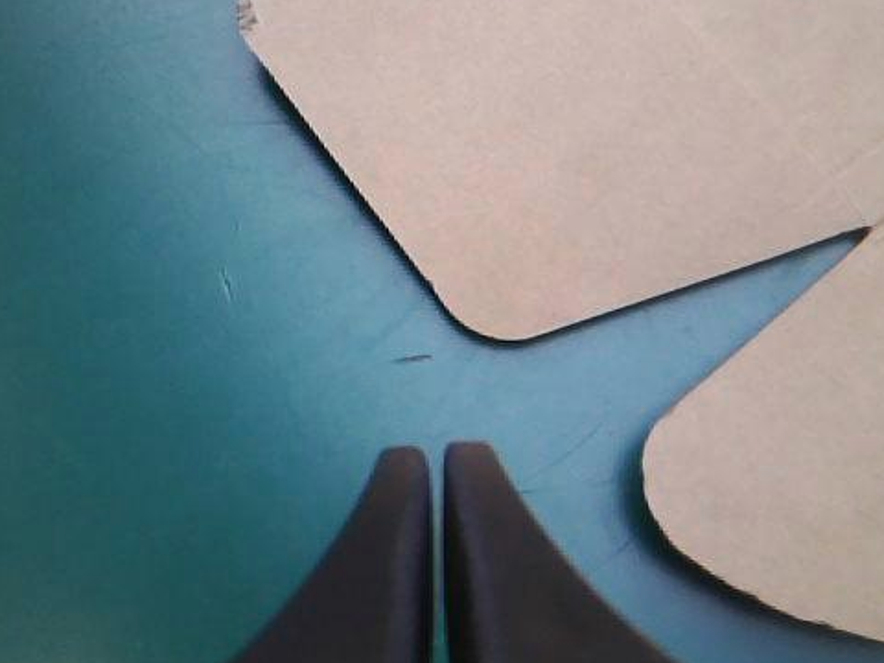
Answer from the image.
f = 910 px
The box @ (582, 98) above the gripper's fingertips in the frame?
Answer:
Yes.
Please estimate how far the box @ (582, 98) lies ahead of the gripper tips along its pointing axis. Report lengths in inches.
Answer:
Roughly 5.7 inches.
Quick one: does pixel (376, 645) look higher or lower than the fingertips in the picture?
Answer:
Lower.
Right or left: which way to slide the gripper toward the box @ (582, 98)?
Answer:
Right.
